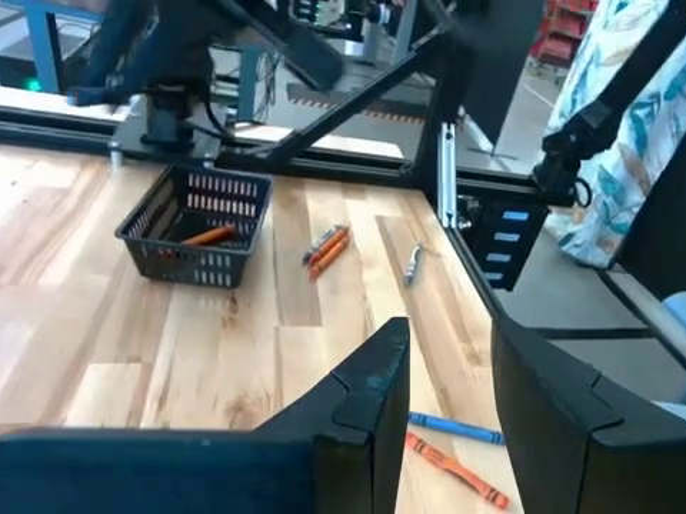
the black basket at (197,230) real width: 13.2 centimeters
